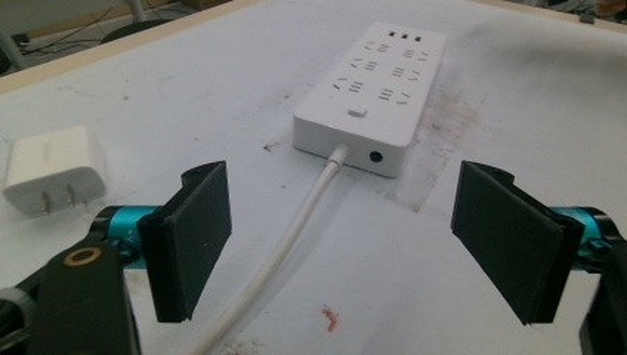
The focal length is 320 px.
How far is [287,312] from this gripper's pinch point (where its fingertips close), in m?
0.080

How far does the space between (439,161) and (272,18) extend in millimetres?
339

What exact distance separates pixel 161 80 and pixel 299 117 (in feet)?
0.591

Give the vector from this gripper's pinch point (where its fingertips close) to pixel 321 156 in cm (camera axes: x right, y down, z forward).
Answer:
(-0.4, -2.4, 12.8)

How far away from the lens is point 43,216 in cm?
20.0

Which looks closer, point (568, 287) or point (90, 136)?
point (568, 287)

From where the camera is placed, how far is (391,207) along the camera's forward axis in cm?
21.2

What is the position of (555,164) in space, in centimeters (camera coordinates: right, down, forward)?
(18.8, -1.0, 24.8)

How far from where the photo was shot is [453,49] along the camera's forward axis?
1.304 feet

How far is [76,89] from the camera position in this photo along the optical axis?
1.014 feet

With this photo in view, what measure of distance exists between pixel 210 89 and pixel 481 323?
28.8 centimetres

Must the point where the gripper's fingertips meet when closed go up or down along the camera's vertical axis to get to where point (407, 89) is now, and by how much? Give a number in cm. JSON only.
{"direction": "up", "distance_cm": 8.0}

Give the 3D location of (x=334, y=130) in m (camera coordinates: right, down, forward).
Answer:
(0.015, -0.032, 0.223)

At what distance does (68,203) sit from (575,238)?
0.252m

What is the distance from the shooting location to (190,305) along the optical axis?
7.6 cm

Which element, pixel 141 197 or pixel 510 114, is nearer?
pixel 141 197

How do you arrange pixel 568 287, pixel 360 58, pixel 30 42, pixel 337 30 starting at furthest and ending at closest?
pixel 30 42
pixel 337 30
pixel 360 58
pixel 568 287

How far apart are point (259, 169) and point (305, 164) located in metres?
0.034

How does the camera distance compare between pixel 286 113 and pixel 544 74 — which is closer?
pixel 286 113

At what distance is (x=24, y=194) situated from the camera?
18.6cm

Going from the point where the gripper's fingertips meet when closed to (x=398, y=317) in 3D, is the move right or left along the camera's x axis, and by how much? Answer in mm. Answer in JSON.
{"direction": "right", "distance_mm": 33}

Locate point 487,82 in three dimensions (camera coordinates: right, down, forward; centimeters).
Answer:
(18.5, -10.2, 34.0)

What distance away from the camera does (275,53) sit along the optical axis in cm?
37.4

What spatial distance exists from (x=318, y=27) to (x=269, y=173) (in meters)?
0.291

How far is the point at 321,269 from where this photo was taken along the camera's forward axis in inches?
7.05

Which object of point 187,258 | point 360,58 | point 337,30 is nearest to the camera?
point 187,258

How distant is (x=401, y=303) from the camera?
6.55 inches
